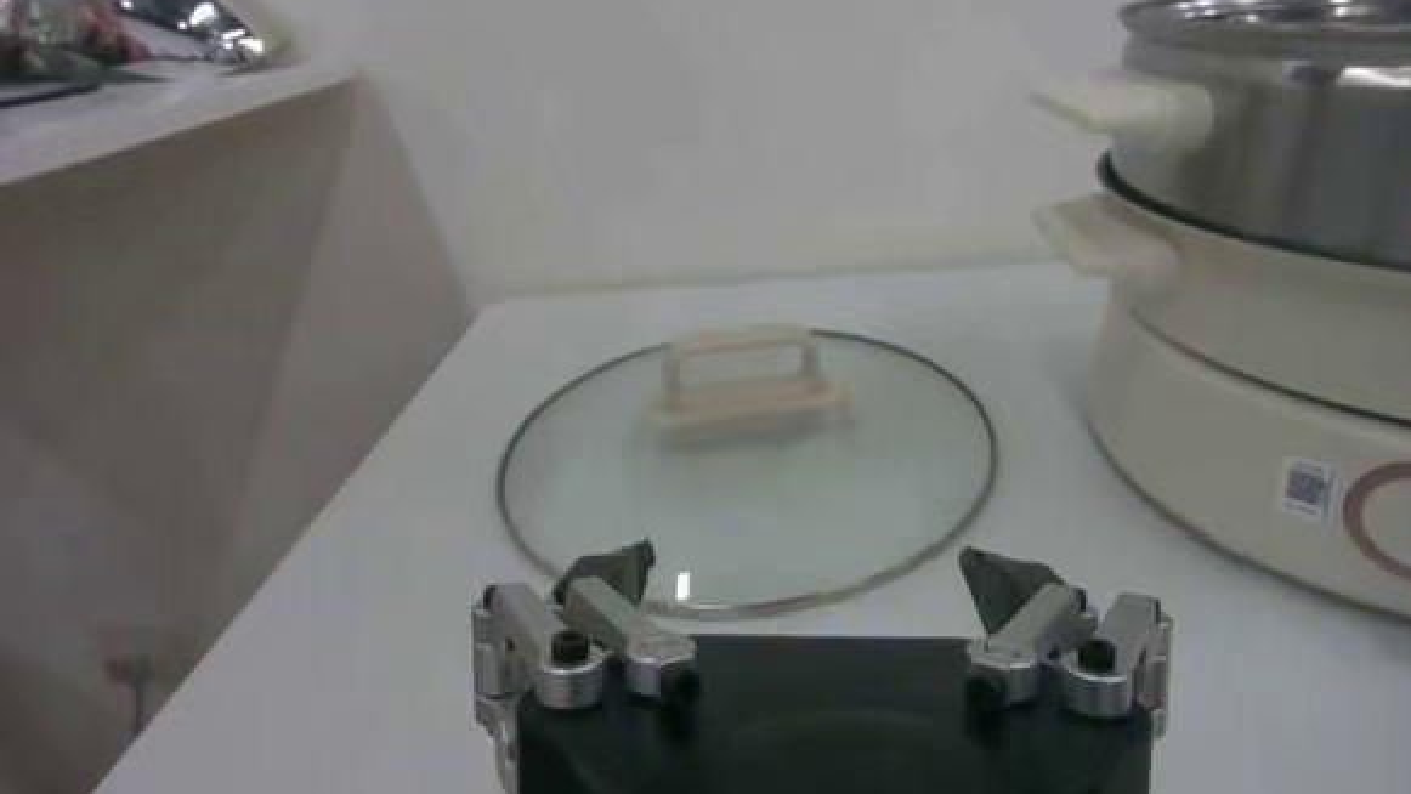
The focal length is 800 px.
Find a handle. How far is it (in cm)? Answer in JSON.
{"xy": [1152, 112], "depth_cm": 29.9}
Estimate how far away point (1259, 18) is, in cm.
41.6
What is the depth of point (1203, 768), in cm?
26.9
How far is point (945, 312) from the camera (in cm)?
60.0
